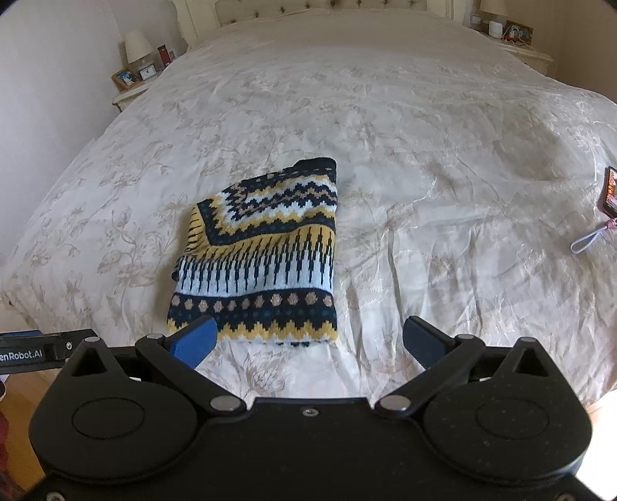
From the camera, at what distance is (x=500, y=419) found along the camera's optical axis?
43 mm

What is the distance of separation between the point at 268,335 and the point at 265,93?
0.660 metres

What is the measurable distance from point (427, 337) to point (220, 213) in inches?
13.48

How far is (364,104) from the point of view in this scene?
571 mm

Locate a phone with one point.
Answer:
(609, 191)

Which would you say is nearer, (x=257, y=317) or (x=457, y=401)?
(x=457, y=401)

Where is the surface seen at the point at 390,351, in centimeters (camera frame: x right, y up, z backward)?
(8.0, -9.8, -27.6)

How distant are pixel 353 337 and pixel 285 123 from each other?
1.550ft

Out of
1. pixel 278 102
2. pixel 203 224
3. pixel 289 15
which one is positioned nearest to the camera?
pixel 203 224

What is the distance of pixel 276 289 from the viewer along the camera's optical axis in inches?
11.14

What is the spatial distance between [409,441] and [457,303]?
11.01 inches

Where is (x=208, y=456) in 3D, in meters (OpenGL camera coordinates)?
(-0.019, -0.037, -0.040)

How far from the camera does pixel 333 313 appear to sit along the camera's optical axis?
0.890 feet

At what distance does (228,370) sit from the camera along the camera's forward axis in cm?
28.7

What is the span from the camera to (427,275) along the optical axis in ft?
1.039

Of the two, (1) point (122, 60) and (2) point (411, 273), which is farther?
(1) point (122, 60)

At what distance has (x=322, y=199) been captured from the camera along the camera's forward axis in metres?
0.355

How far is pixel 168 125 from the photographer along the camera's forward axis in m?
0.661
